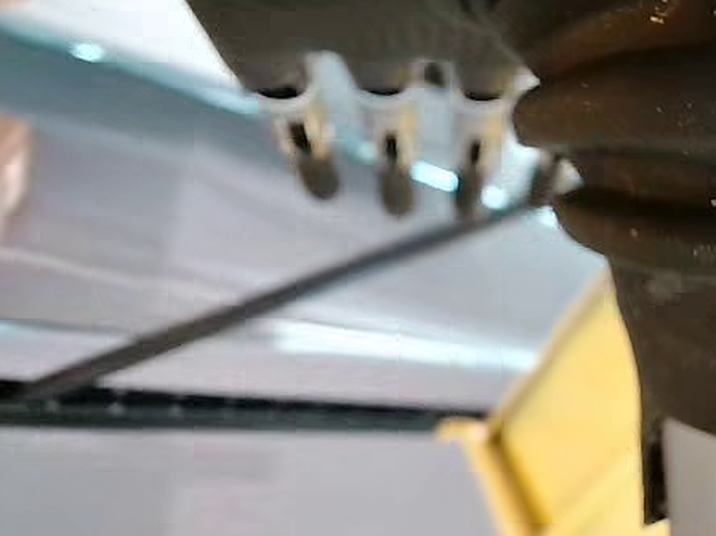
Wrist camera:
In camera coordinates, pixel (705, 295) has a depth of 5.7 cm.
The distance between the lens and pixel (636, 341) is 6.6 cm.
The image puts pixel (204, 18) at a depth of 9.2 cm.
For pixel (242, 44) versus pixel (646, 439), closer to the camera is pixel (646, 439).
